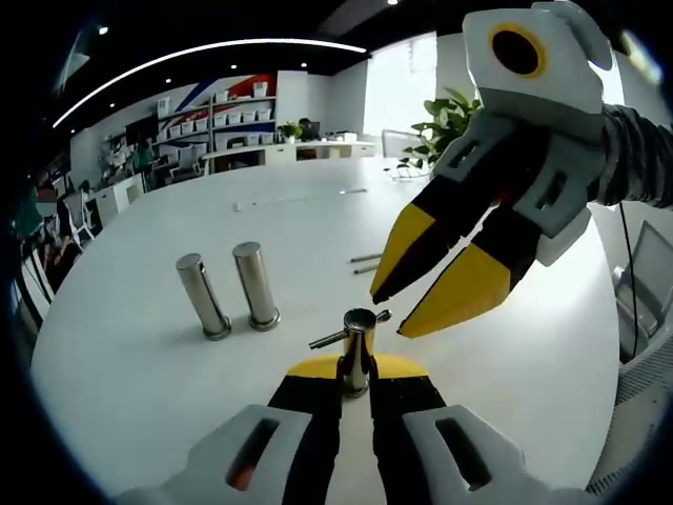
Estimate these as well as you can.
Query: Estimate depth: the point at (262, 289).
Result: I'd say 14.3 cm.
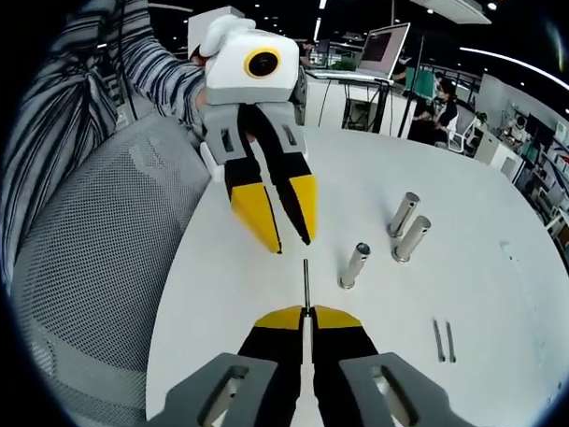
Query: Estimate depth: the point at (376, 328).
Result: I'd say 15.7 cm.
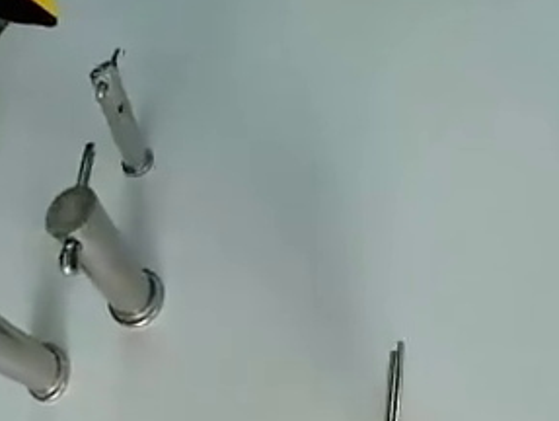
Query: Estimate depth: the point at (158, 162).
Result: I'd say 22.1 cm.
